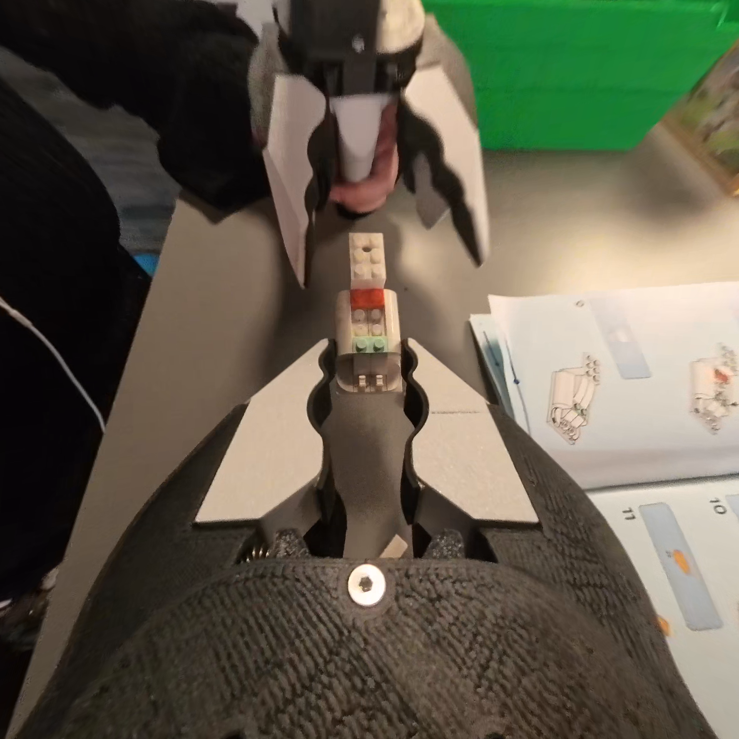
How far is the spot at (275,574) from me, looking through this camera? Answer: 2 in or so.
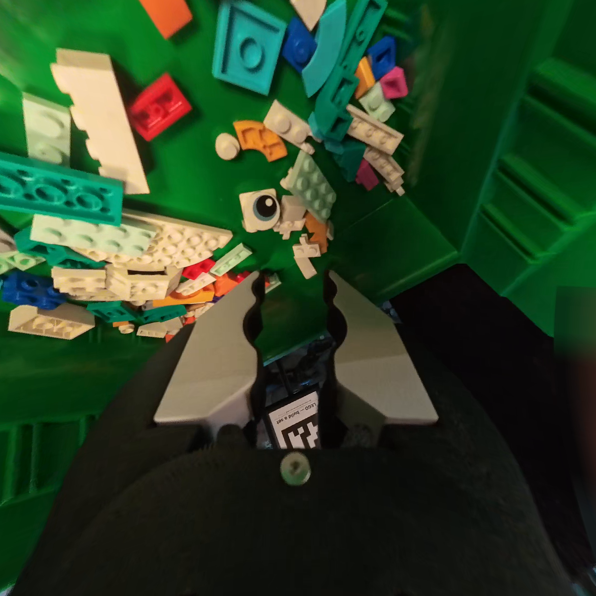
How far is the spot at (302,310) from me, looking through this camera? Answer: 6 in or so.
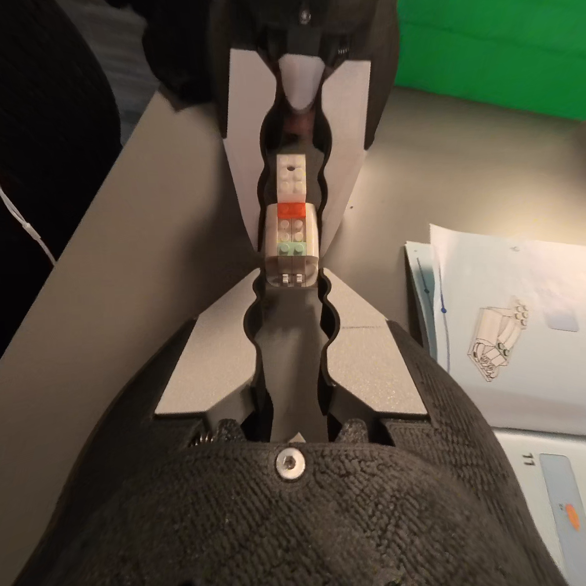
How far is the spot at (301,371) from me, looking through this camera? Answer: 6 in or so.
